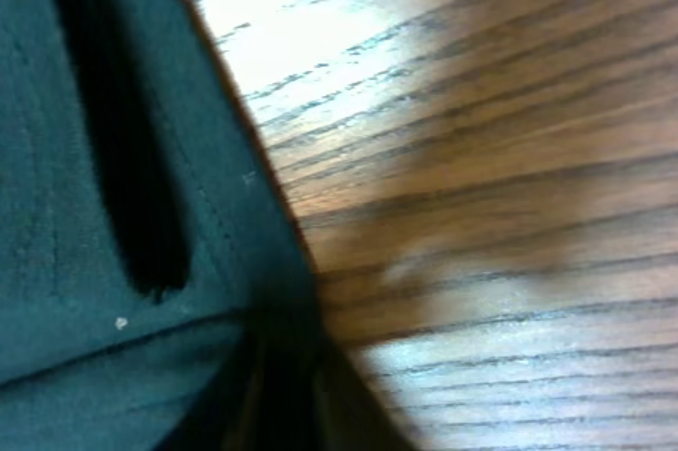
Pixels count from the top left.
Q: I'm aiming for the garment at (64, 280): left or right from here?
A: Left
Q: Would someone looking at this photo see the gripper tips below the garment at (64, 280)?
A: Yes
